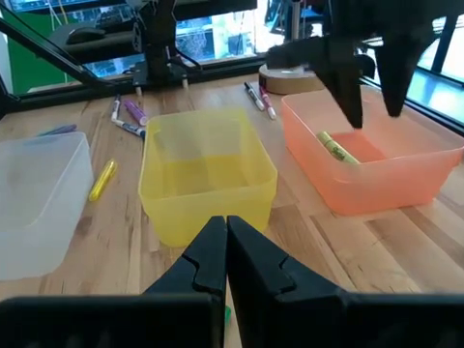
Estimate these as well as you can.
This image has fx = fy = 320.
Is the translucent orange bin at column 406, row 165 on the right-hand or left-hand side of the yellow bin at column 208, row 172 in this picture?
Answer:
right
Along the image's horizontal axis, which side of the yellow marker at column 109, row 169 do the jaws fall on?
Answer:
right
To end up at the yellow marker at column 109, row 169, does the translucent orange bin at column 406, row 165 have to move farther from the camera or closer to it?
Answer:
farther
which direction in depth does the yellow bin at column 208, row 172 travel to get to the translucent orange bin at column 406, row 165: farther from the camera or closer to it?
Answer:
closer
